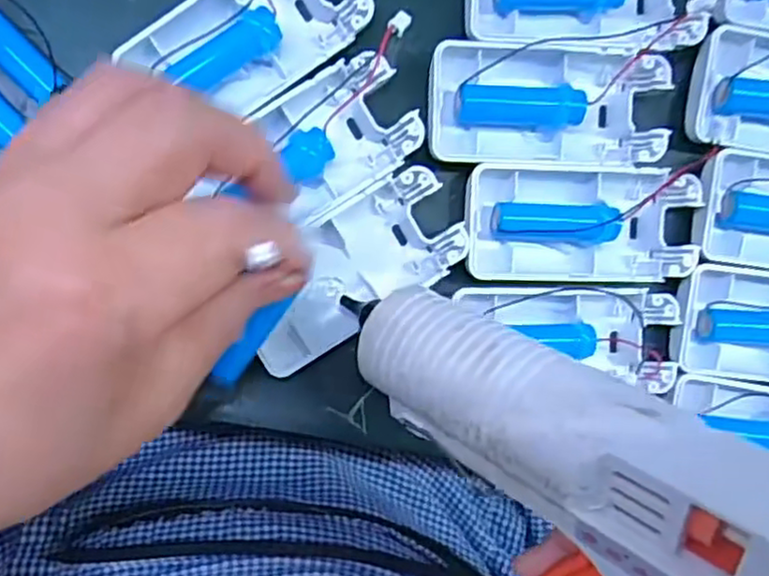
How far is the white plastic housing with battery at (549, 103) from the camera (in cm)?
26.8
